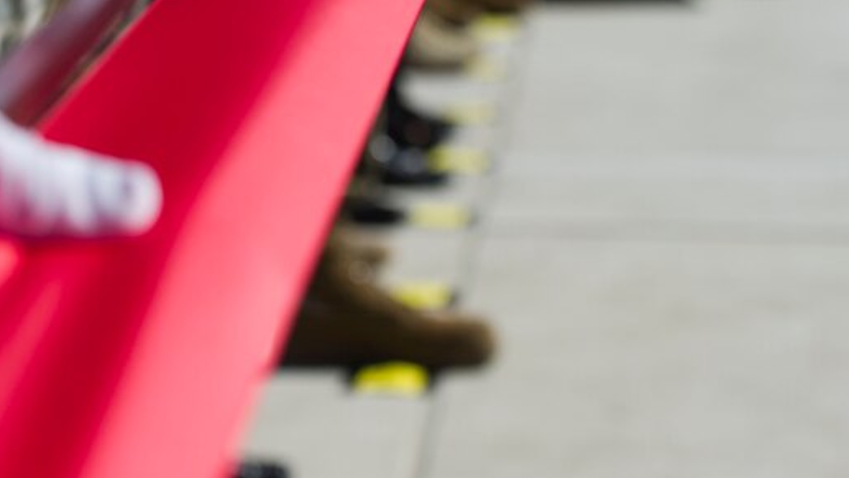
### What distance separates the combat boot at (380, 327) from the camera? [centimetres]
277.5 centimetres or so.

